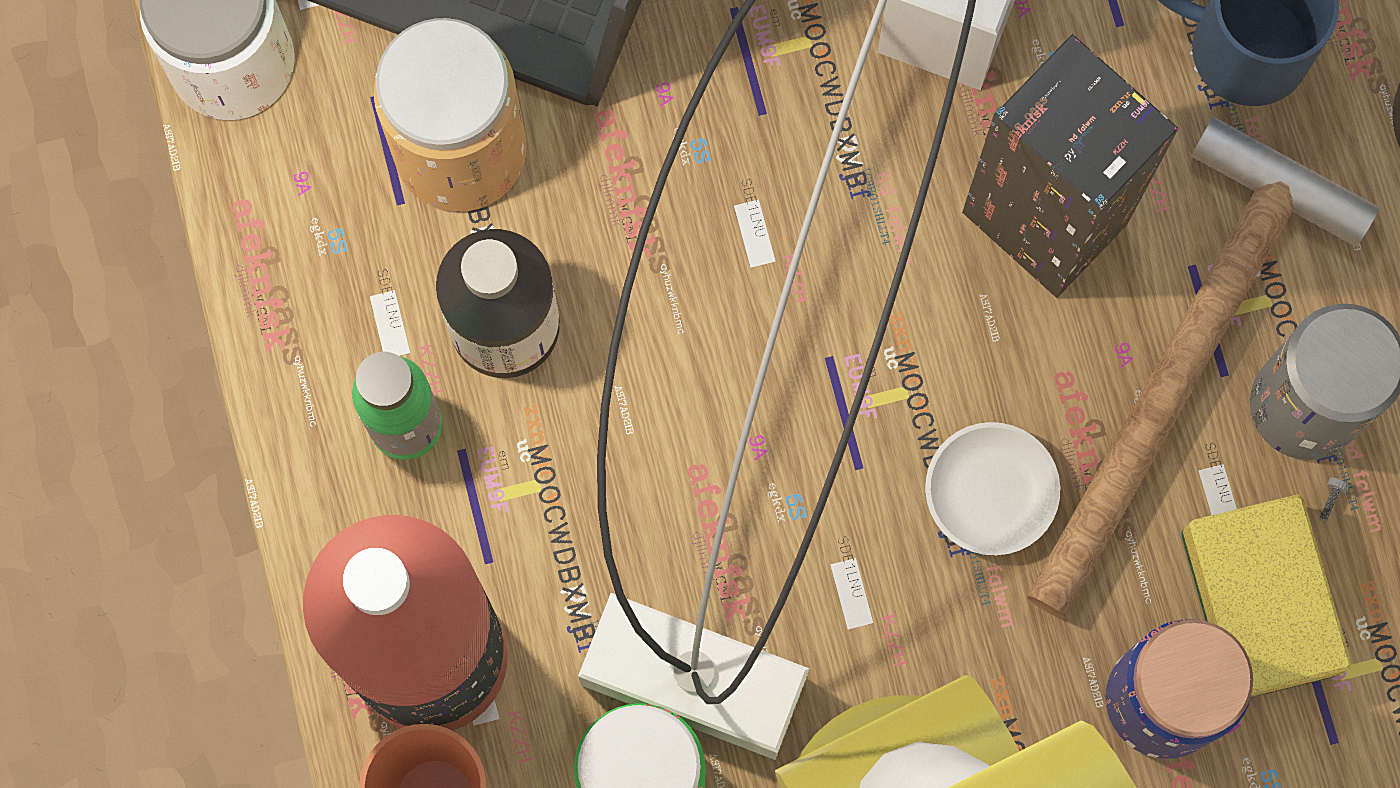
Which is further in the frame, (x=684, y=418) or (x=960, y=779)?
(x=684, y=418)

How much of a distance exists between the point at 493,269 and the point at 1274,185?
468mm

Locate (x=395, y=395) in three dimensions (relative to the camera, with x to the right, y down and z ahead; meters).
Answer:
(-0.165, 0.001, 1.656)

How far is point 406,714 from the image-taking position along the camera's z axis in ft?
5.37

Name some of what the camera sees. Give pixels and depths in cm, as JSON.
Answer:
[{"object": "hammer", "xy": [1196, 339], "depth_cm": 176.6}, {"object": "bolt", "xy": [1336, 489], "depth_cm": 176.6}]

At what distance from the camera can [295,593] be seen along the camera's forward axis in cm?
176.1

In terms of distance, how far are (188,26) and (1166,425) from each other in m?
0.60

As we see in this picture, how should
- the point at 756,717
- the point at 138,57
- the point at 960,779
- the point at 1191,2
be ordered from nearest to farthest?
the point at 960,779, the point at 756,717, the point at 1191,2, the point at 138,57

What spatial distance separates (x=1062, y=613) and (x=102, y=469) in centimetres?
98.9

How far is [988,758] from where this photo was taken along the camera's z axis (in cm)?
159.1

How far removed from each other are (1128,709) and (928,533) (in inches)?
6.63

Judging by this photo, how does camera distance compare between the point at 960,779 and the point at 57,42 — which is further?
the point at 57,42

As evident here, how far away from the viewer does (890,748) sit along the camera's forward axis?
160.3 cm

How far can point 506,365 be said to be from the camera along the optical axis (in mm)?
1753

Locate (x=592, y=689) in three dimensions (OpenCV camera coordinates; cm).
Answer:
(-6.1, 16.8, 174.6)

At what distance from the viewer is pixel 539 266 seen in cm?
169.3

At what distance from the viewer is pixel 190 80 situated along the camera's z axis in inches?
68.58

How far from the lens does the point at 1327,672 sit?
171.8 cm
